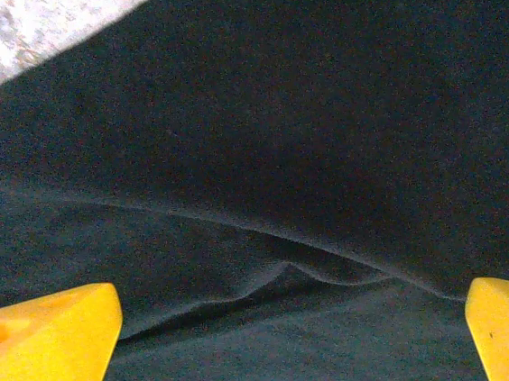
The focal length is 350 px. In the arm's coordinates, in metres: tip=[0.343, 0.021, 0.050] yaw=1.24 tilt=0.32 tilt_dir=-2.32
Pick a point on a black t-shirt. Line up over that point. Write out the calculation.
Black t-shirt: at (313, 140)
Where the gripper would land: (319, 238)
Offset right in the picture ~ -0.003 m
Offset up in the picture ~ 0.035 m
Picture right, in the arm's axes = (cos(yaw), sin(yaw)) = (cos(1.24), sin(1.24)) = (0.325, 0.946)
Picture up, in the arm's axes = (-sin(yaw), cos(yaw)) = (-0.946, 0.325)
Move = offset right * picture right + offset up * picture up = -0.003 * (0.325, 0.946) + 0.035 * (-0.946, 0.325) = (-0.034, 0.009) m
Goal = tip + move = (0.343, 0.021) + (-0.034, 0.009) = (0.309, 0.030) m
Length of the move = sqrt((-0.034)**2 + 0.009**2) = 0.035 m
Already lined up (within 0.02 m)? 0.035 >= 0.02, so no
